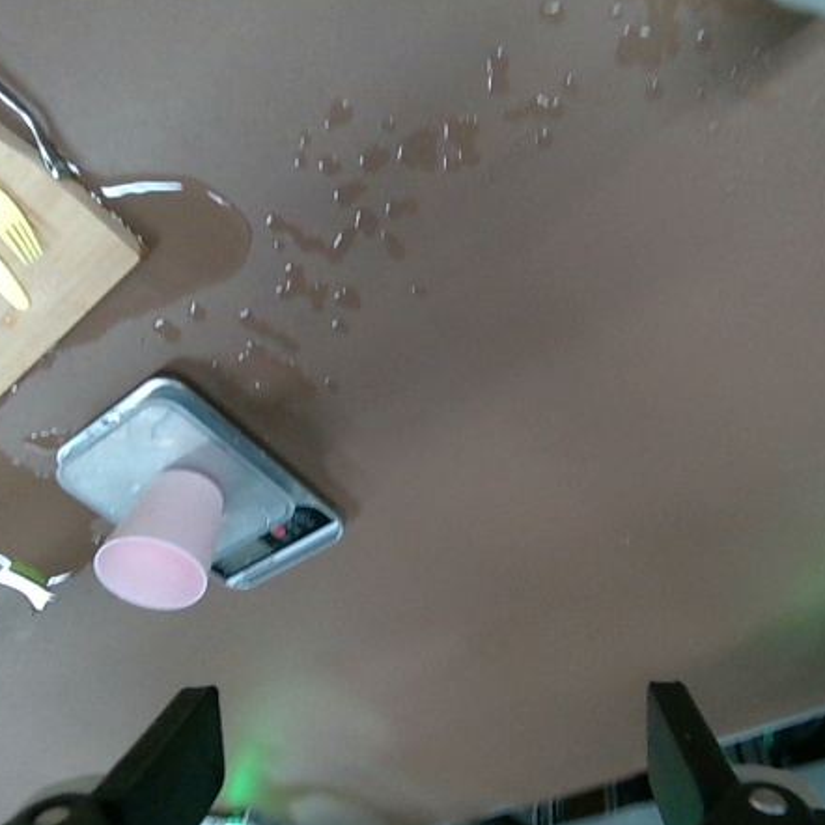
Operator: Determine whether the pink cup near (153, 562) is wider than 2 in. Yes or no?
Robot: Yes.
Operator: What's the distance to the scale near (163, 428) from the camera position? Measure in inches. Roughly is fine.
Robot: 21 in.
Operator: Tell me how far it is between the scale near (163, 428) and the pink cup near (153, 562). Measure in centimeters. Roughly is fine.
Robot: Around 10 cm.
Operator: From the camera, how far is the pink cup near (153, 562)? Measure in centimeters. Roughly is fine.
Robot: About 50 cm from the camera.
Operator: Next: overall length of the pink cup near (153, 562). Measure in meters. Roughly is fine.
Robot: I'd put the pink cup near (153, 562) at 0.10 m.
